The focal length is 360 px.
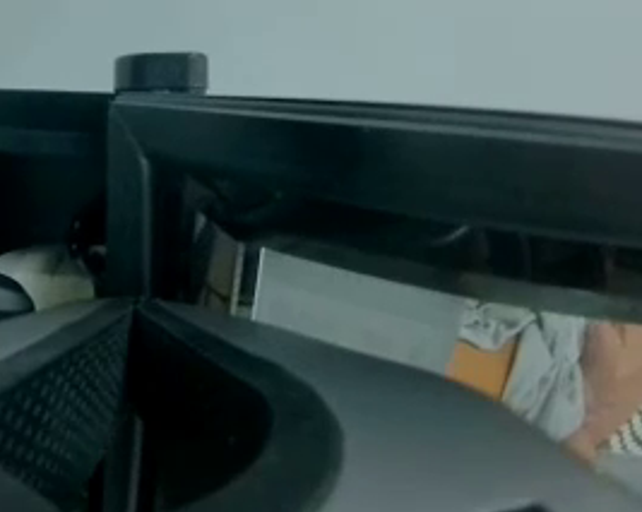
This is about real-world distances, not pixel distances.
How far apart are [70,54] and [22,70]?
105mm

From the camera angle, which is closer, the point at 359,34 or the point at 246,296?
the point at 246,296

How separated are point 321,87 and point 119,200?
58.1 cm

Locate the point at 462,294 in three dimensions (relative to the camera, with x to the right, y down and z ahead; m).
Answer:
(0.038, 0.011, 0.109)

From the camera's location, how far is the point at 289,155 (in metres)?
0.099

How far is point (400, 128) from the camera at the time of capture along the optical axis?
0.073 m

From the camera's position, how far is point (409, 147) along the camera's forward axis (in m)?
0.074

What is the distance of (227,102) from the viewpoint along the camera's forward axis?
96 millimetres

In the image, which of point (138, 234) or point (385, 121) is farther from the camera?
point (138, 234)

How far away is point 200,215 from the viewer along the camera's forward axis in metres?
0.124

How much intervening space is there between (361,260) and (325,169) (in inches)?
1.67

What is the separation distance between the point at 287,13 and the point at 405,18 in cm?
22.2

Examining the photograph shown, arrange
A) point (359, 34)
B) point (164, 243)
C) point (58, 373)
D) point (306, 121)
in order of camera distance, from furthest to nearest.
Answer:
1. point (359, 34)
2. point (164, 243)
3. point (306, 121)
4. point (58, 373)

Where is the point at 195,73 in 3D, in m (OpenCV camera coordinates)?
(-0.039, -0.061, 0.108)

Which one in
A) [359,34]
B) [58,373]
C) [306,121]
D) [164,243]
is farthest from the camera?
[359,34]

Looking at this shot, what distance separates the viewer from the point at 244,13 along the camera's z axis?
20.53 inches

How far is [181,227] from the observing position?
0.121 metres

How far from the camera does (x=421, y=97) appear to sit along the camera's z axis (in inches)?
26.55

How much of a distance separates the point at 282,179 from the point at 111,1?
614mm

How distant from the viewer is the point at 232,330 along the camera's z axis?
99mm

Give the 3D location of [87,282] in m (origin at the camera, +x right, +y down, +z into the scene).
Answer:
(-0.172, 0.031, 0.249)

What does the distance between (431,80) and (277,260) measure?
0.665 m

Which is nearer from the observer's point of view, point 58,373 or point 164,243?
point 58,373
